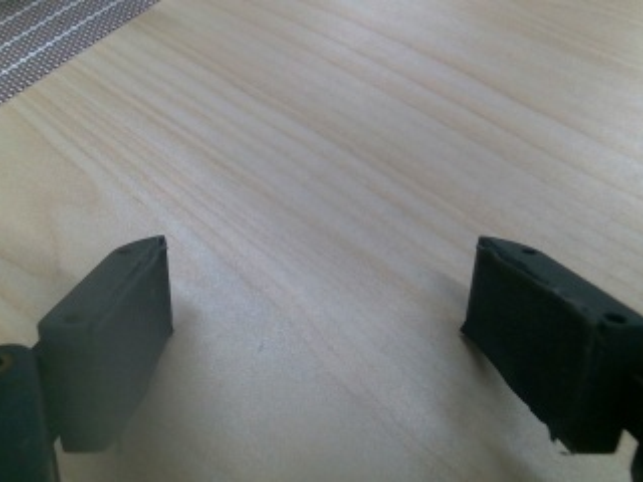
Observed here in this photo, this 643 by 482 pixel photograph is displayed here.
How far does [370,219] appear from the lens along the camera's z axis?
121mm

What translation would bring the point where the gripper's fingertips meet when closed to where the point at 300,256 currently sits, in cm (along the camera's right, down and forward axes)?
(-0.4, -0.2, 0.2)

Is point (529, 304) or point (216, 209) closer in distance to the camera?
point (529, 304)

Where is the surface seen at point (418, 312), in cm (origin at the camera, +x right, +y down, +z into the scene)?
(2.3, 1.7, 10.9)

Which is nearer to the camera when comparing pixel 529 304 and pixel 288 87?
pixel 529 304

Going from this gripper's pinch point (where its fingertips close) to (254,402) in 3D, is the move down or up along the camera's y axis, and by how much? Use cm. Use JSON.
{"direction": "down", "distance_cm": 3.0}

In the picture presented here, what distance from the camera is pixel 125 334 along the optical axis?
64 mm

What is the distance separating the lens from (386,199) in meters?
0.125

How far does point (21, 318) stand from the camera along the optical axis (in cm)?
10.1

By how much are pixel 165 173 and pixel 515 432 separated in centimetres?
11.0

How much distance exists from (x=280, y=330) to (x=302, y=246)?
24 mm

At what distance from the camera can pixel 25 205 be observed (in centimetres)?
11.6

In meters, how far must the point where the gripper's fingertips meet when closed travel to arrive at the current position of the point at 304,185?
0.026

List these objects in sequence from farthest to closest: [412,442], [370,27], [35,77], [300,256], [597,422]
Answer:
[370,27]
[35,77]
[300,256]
[412,442]
[597,422]

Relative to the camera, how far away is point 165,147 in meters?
0.130

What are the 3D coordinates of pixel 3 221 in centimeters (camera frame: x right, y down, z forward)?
(-8.9, -0.5, 11.4)

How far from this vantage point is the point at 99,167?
4.91 inches

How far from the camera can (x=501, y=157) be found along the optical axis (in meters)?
0.135

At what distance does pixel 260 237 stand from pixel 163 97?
0.209 feet

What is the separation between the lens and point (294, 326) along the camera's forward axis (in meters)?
0.105

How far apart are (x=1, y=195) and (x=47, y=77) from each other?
50 millimetres

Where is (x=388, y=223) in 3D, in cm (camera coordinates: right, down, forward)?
(1.8, -0.5, 12.1)

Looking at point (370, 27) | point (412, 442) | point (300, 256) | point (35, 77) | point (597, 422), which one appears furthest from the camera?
point (370, 27)

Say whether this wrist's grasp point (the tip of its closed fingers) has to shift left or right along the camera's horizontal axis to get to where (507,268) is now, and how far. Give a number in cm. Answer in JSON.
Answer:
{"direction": "right", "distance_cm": 3.4}

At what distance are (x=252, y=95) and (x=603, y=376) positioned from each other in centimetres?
12.0

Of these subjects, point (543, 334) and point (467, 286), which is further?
point (467, 286)

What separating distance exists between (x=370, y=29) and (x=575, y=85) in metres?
0.072
